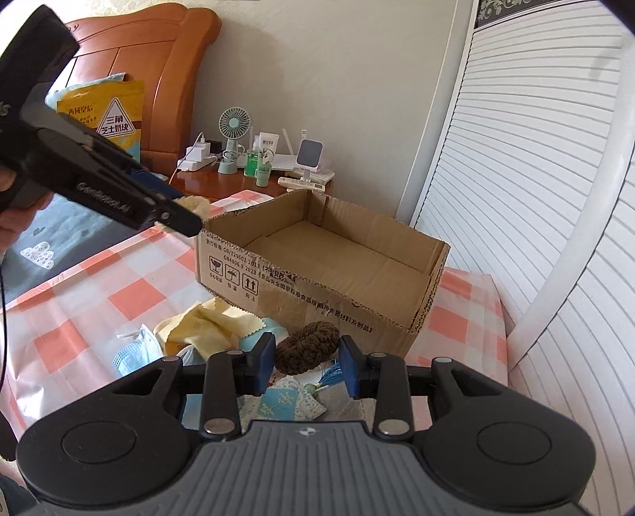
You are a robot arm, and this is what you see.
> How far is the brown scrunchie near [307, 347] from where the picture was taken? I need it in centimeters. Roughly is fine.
13 cm
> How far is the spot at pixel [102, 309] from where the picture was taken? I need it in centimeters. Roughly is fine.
28 cm
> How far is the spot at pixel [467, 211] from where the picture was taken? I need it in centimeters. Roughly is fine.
67 cm
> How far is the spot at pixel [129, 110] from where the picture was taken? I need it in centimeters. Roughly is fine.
60 cm
